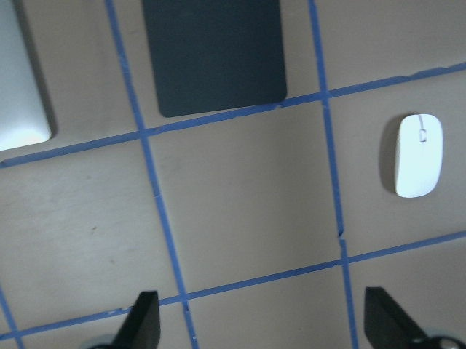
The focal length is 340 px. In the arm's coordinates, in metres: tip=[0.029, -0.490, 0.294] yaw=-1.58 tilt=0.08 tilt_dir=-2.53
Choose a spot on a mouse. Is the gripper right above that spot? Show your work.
Mouse: at (419, 142)
Spot straight below the gripper: (233, 182)
Offset right in the image ≈ 0.243 m
Offset up in the image ≈ 0.052 m
Image right, in the arm's axes = (cos(yaw), sin(yaw)) = (cos(-1.58), sin(-1.58)) = (-0.009, -1.000)
Image up, in the arm's axes = (-sin(yaw), cos(yaw)) = (1.000, -0.009)
Move = offset right × image right + offset up × image up = 0.243 × (-0.009, -1.000) + 0.052 × (1.000, -0.009) = (0.050, -0.243) m
Goal = tip + move = (0.029, -0.490) + (0.050, -0.243) = (0.079, -0.733) m
Distance to move = √(0.050² + (-0.243)²) = 0.248 m
Lined up (within 0.02 m)? 0.248 ≥ 0.02, so no
